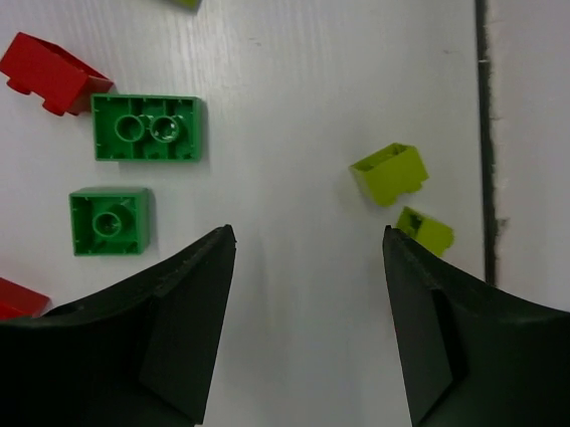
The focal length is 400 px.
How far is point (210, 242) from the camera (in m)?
0.128
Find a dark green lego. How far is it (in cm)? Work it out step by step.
Position in the image: (137, 128)
Edge pixels: (93, 128), (201, 128)
Apparent size = 201 - 93 = 108 px
Physical size ≈ 5.0 cm
Depth = focal length · physical size / apparent size = 400 · 5.0 / 108 = 18.5 cm
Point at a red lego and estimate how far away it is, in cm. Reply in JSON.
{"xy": [36, 65], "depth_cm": 16.9}
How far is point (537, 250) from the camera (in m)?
0.255
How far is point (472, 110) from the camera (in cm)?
23.7
